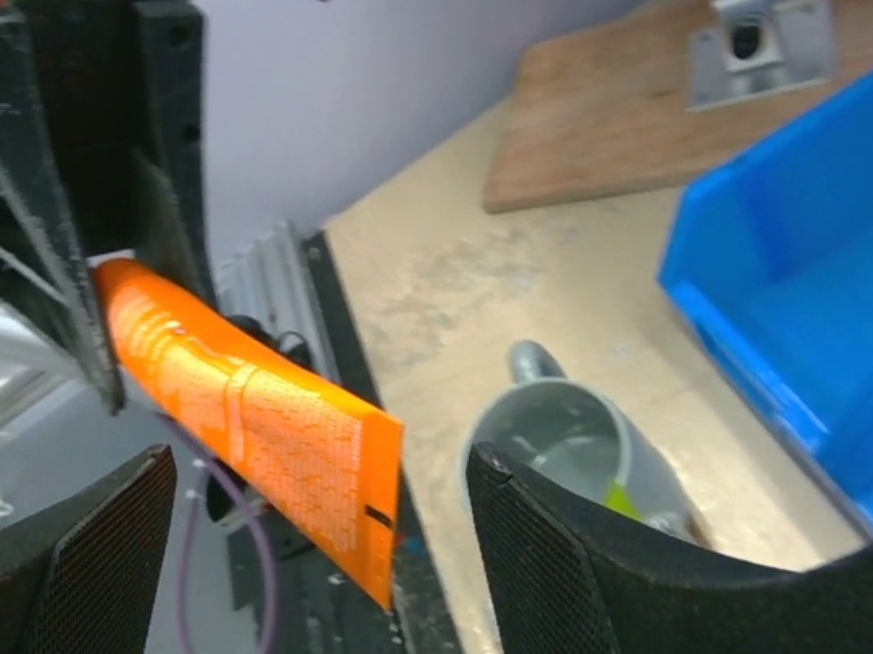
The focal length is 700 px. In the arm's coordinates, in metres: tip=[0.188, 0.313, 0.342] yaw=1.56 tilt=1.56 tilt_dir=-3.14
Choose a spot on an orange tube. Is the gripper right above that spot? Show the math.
Orange tube: at (298, 435)
Spot straight below the gripper: (322, 449)
Error right in the picture ~ -0.006 m
Error up in the picture ~ 0.005 m
Picture right, in the arm's axes = (cos(yaw), sin(yaw)) = (cos(1.56), sin(1.56)) = (0.011, 1.000)
Picture up, in the arm's axes = (-sin(yaw), cos(yaw)) = (-1.000, 0.011)
Move = error right * picture right + error up * picture up = -0.006 * (0.011, 1.000) + 0.005 * (-1.000, 0.011) = (-0.005, -0.006) m
Goal = tip + move = (0.188, 0.313) + (-0.005, -0.006) = (0.183, 0.307) m
Length of the move = sqrt((-0.005)**2 + (-0.006)**2) = 0.008 m
Lined up (within 0.02 m)? 0.008 < 0.02, so yes
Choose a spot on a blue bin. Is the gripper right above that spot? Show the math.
Blue bin: at (830, 276)
Spot straight below the gripper: (322, 449)
Error right in the picture ~ 0.169 m
Error up in the picture ~ 0.228 m
Picture right, in the arm's axes = (cos(yaw), sin(yaw)) = (cos(1.56), sin(1.56)) = (0.011, 1.000)
Picture up, in the arm's axes = (-sin(yaw), cos(yaw)) = (-1.000, 0.011)
Move = error right * picture right + error up * picture up = 0.169 * (0.011, 1.000) + 0.228 * (-1.000, 0.011) = (-0.226, 0.172) m
Goal = tip + move = (0.188, 0.313) + (-0.226, 0.172) = (-0.038, 0.485) m
Length of the move = sqrt((-0.226)**2 + 0.172**2) = 0.284 m
Lined up (within 0.02 m)? 0.284 >= 0.02, so no
